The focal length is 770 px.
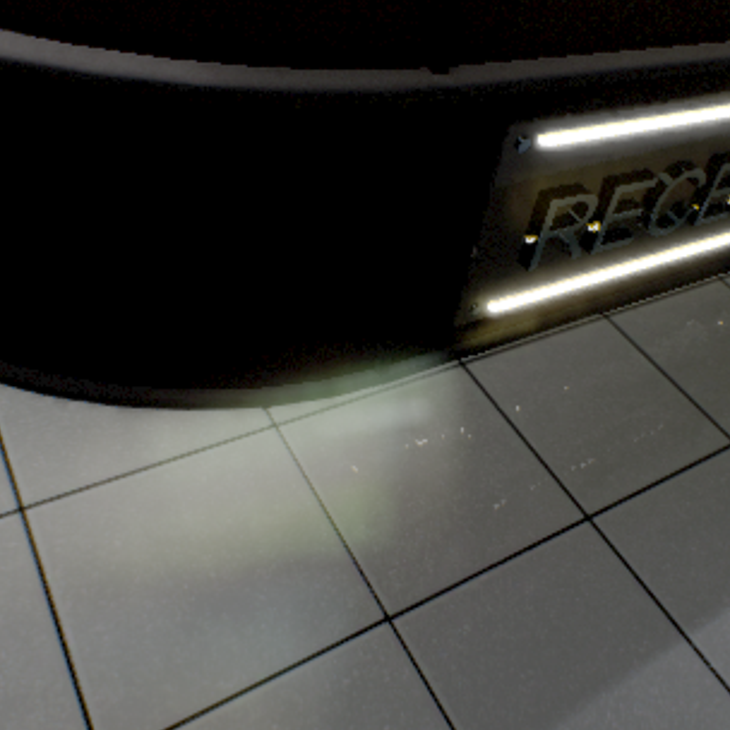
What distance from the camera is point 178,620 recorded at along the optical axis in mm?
1390

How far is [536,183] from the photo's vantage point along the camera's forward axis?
5.27 feet

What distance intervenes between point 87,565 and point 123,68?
85 centimetres

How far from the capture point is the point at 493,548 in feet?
5.08

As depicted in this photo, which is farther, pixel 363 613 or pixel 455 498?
pixel 455 498

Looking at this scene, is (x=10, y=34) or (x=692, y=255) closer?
(x=10, y=34)

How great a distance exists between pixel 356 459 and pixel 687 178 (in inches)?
43.0

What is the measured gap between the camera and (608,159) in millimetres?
1666

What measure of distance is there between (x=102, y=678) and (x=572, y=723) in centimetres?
79

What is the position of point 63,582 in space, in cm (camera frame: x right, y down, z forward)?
(-51, 38, 142)

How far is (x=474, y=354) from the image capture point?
1914mm

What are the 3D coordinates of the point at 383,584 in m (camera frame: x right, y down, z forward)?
(0.05, 0.42, 1.47)

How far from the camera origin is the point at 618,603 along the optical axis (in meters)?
1.48

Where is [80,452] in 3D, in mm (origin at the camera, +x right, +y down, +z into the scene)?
(-552, 173, 1617)

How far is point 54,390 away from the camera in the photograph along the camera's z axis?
1.67m

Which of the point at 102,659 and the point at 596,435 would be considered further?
the point at 596,435

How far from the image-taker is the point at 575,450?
1.75 metres

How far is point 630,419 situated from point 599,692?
707mm

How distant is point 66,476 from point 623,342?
1.39 metres

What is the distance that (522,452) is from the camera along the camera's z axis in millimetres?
1732

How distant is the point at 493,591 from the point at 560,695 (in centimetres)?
22

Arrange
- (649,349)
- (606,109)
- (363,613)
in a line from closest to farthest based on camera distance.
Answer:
(363,613), (606,109), (649,349)

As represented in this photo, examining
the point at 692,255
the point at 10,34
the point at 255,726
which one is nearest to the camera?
the point at 10,34
